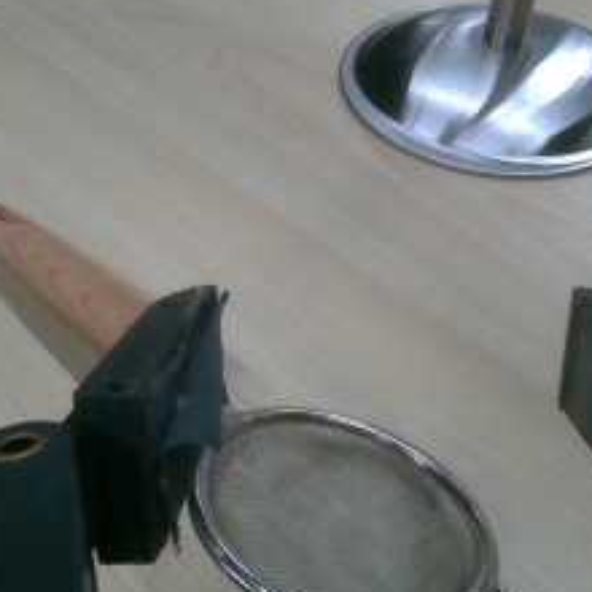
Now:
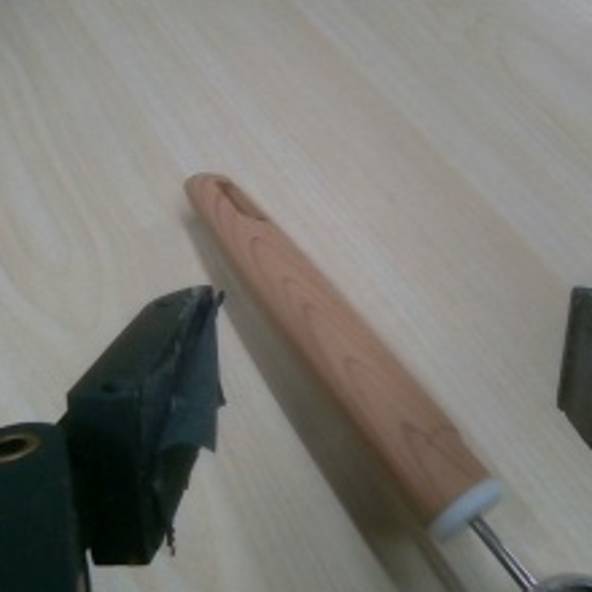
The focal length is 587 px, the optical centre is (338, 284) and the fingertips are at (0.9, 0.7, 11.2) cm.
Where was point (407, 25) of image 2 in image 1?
[157, 65]
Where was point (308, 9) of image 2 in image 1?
[71, 69]
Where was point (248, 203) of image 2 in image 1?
[13, 215]
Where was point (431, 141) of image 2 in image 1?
[181, 145]
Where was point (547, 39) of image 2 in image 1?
[276, 52]
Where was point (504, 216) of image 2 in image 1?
[243, 185]
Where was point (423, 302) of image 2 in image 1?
[178, 262]
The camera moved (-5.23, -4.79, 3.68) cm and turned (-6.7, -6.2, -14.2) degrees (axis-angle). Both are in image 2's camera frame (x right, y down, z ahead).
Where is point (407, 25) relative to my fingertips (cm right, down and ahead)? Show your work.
Same point in image 1: (157, 65)
Lens distortion: small
Corrected for the turn = (157, 65) rotated by (6.7, 6.2, 14.2) degrees = (285, -43)
Shift in x = 285 - 407 = -122 px
Pixels from centre = 285 - 338 = -53 px
Depth = (focal length * move right - pixels from centre * move ahead) / shift = (587 * (-5.23) - (-53) * 3.68) / (-122) = (-3070.01 - (-195.04)) / (-122) = -2874.97 / (-122) = 23.6 cm
Right of the camera = (x - centre x) * depth / focal length = (407 - 338) * 23.6 / 587 = 2.8 cm
Down from the camera = (y - centre y) * depth / focal length = (25 - 284) * 23.6 / 587 = -10.4 cm
Offset = (right, down, depth) - fingertips = (2.8, -10.4, 23.6) - (0.9, 0.7, 11.2) = (1.9, -11.1, 12.4) cm
Is that point where the fingertips would close? no
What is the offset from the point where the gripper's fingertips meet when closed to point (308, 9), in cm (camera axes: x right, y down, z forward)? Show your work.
Same point in image 1: (71, 69)
Lens distortion: small
Corrected for the turn = (71, 69) rotated by (6.7, 6.2, 14.2) degrees = (200, -56)
Shift in x = 200 - 308 = -108 px
Pixels from centre = 200 - 338 = -138 px
Depth = (focal length * move right - pixels from centre * move ahead) / shift = (587 * (-5.23) - (-138) * 3.68) / (-108) = (-3070.01 - (-507.84)) / (-108) = -2562.17 / (-108) = 23.7 cm
Right of the camera = (x - centre x) * depth / focal length = (308 - 338) * 23.7 / 587 = -1.2 cm
Down from the camera = (y - centre y) * depth / focal length = (9 - 284) * 23.7 / 587 = -11.1 cm
Offset = (right, down, depth) - fingertips = (-1.2, -11.1, 23.7) - (0.9, 0.7, 11.2) = (-2.1, -11.8, 12.5) cm
Is that point where the fingertips would close? no
